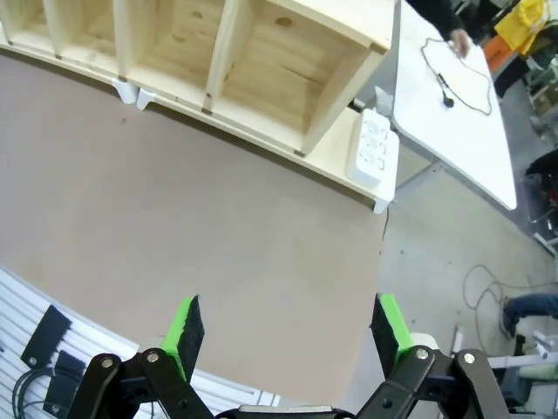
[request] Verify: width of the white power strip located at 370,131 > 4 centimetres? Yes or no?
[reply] yes
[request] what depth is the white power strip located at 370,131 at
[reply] 24.6 inches
